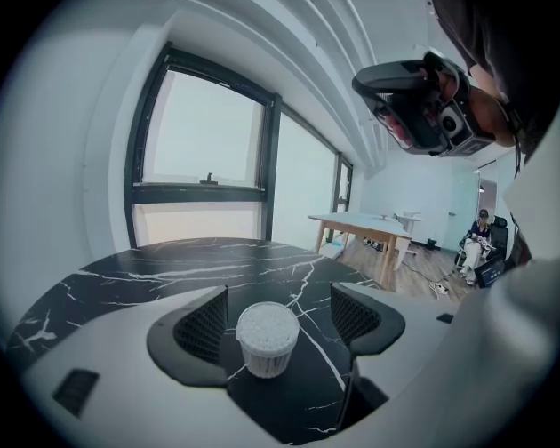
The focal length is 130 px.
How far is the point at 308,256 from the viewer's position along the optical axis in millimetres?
418

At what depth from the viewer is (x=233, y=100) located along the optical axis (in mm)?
711

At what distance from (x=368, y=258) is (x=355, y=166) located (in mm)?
2132

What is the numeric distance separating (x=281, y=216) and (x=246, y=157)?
63.2 centimetres

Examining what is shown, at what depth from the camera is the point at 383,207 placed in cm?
301.3

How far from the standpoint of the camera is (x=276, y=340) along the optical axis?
0.093 m

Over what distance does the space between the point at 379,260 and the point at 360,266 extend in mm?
532

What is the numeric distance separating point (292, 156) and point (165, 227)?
125.5 centimetres

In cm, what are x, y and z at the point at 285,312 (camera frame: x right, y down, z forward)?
(0.6, 8.7, 11.8)

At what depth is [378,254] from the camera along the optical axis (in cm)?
219.8

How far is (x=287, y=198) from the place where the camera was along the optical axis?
4.408ft

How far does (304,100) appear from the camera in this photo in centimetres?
92.2

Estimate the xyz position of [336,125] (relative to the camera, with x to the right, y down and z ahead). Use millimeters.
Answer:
(650, -1129, 1267)

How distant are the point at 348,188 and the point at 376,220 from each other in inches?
81.15

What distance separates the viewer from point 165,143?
531 mm

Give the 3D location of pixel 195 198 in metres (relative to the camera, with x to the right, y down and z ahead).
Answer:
(-0.479, -0.141, 0.678)

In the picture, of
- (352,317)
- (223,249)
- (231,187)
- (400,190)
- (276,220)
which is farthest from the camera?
(400,190)

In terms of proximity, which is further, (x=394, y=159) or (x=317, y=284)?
(x=394, y=159)

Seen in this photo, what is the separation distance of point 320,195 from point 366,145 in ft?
4.850

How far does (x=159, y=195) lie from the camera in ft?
1.741

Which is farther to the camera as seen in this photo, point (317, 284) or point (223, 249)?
point (223, 249)

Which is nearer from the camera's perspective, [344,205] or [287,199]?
[287,199]

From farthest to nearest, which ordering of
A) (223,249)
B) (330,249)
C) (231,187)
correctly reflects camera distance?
(330,249)
(231,187)
(223,249)
